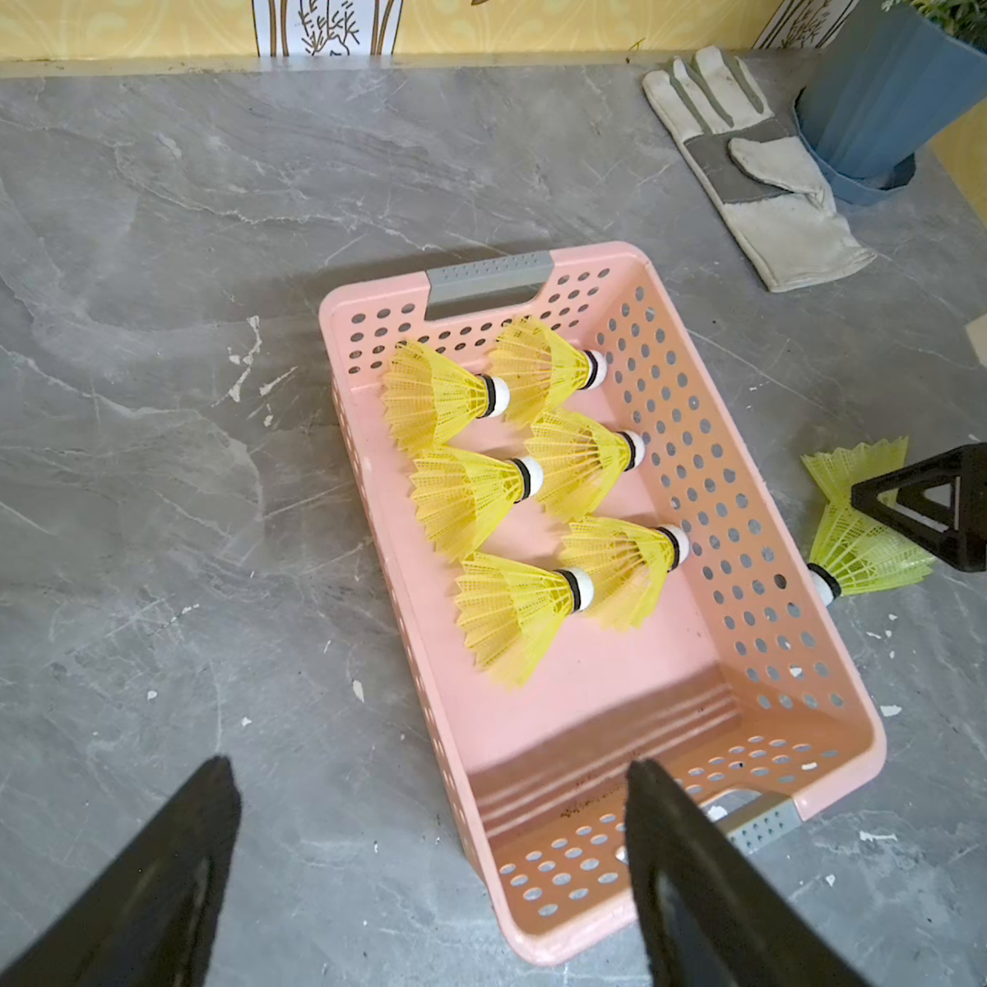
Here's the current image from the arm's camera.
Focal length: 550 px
If the image were rotated 180 degrees, which side would the pink storage box at (726, 690) be on, right or left?
A. right
B. left
B.
Which side of the yellow-green shuttlecock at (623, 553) is its far side from the gripper, right or left, as the camera sees it?
A. right
B. left
A.
Relative to the yellow-green shuttlecock, does the gripper go toward or away from it when sliding slightly right in the camera's view?
A. away from
B. toward
B.
